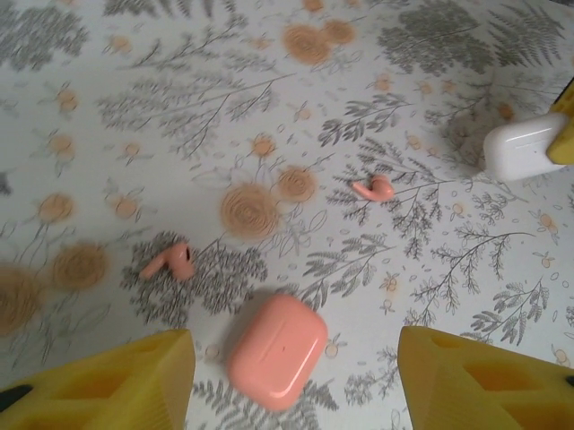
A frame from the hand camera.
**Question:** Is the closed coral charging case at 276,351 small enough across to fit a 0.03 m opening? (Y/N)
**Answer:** N

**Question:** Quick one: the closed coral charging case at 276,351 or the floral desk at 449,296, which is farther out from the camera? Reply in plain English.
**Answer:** Looking at the floral desk at 449,296 and the closed coral charging case at 276,351, the one further back is the floral desk.

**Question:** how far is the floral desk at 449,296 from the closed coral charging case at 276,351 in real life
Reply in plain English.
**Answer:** Measured point to point, the closed coral charging case at 276,351 and the floral desk at 449,296 are 0.142 m apart.

